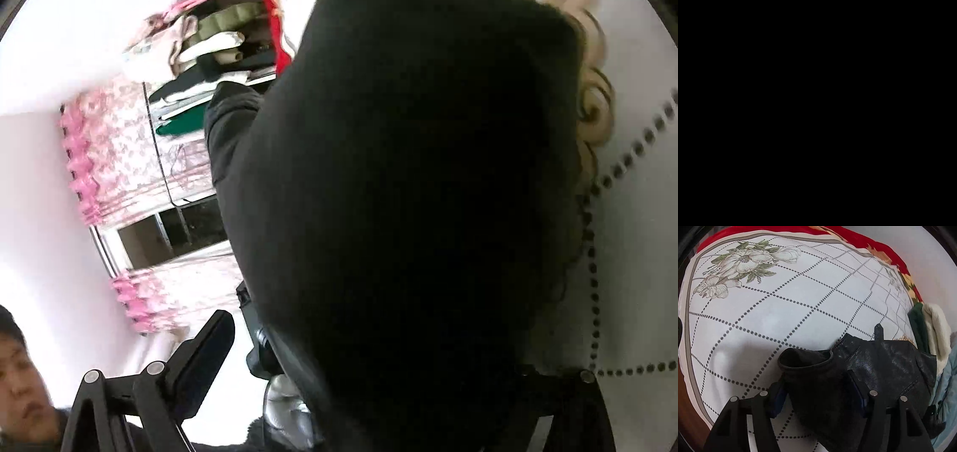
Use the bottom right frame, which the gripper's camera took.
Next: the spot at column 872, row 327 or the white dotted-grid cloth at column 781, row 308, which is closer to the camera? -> The white dotted-grid cloth at column 781, row 308.
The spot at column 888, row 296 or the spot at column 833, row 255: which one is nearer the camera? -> The spot at column 833, row 255.
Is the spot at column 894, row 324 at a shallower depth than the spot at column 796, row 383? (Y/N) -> N.
